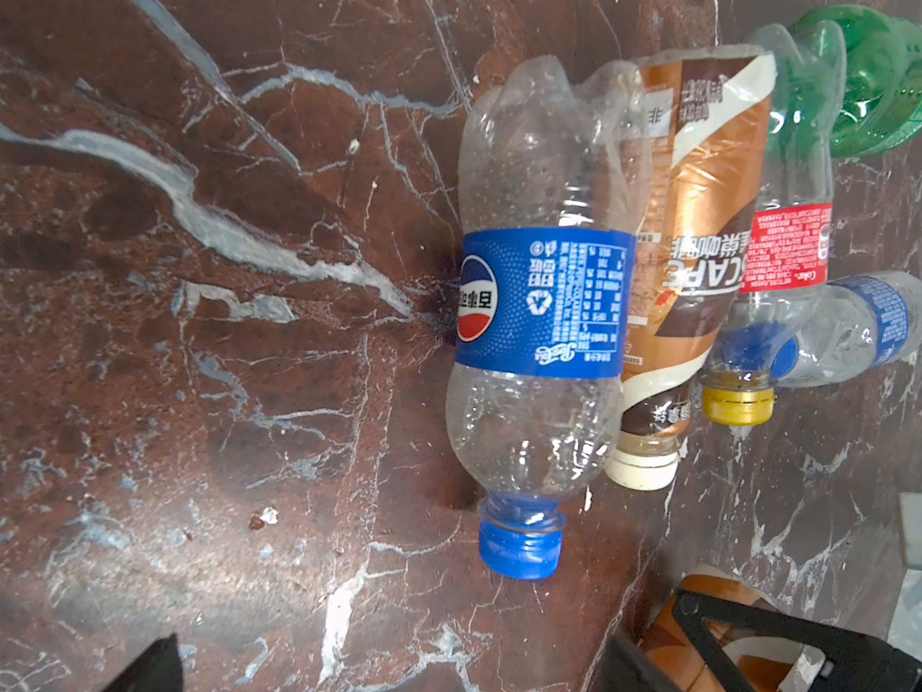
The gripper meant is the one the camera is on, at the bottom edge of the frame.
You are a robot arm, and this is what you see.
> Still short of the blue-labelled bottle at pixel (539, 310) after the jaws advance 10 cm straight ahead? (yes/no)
no
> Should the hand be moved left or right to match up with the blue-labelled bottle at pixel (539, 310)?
right
